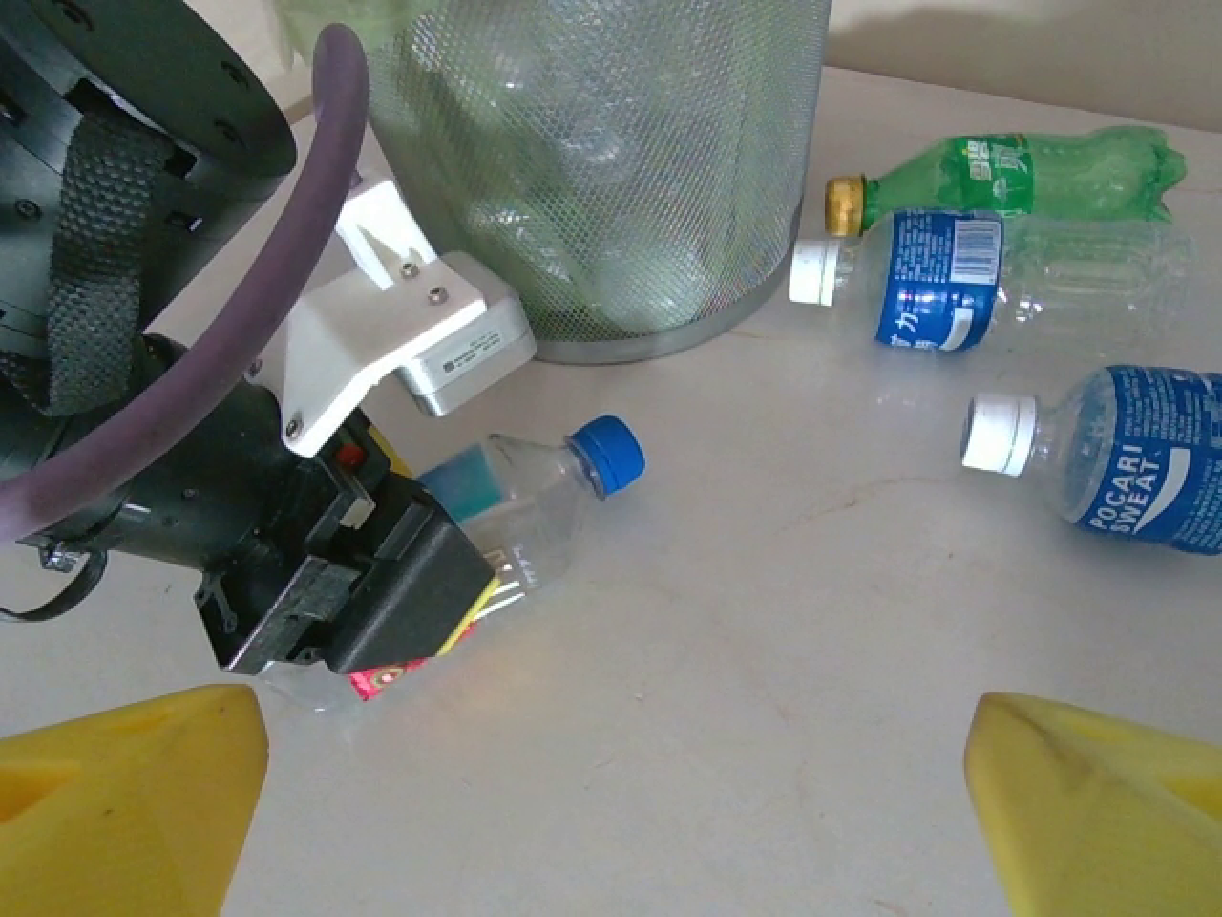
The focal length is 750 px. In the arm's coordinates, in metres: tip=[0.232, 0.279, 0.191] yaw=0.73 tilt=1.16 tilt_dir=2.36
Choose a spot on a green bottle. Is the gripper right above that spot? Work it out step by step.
Green bottle: at (1032, 169)
Going straight down, the gripper lands: below the picture
Error right in the picture: about 0.182 m
Error up in the picture: about 0.298 m
Picture right, in the arm's axes = (cos(yaw), sin(yaw)) = (cos(0.73), sin(0.73)) = (0.745, 0.667)
Picture up, in the arm's axes = (-sin(yaw), cos(yaw)) = (-0.667, 0.745)
Move = error right * picture right + error up * picture up = 0.182 * (0.745, 0.667) + 0.298 * (-0.667, 0.745) = (-0.063, 0.343) m
Goal = tip + move = (0.232, 0.279) + (-0.063, 0.343) = (0.169, 0.622) m
Distance to move = sqrt((-0.063)^2 + 0.343^2) = 0.349 m
Lined up (within 0.02 m)? 0.349 >= 0.02, so no
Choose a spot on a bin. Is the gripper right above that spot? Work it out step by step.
Bin: at (611, 172)
Going straight down, the gripper lands: below the picture
Error right in the picture: about -0.011 m
Error up in the picture: about 0.249 m
Picture right, in the arm's axes = (cos(yaw), sin(yaw)) = (cos(0.73), sin(0.73)) = (0.745, 0.667)
Picture up, in the arm's axes = (-sin(yaw), cos(yaw)) = (-0.667, 0.745)
Move = error right * picture right + error up * picture up = -0.011 * (0.745, 0.667) + 0.249 * (-0.667, 0.745) = (-0.174, 0.178) m
Goal = tip + move = (0.232, 0.279) + (-0.174, 0.178) = (0.058, 0.457) m
Distance to move = sqrt((-0.174)^2 + 0.178^2) = 0.249 m
Lined up (within 0.02 m)? 0.249 >= 0.02, so no
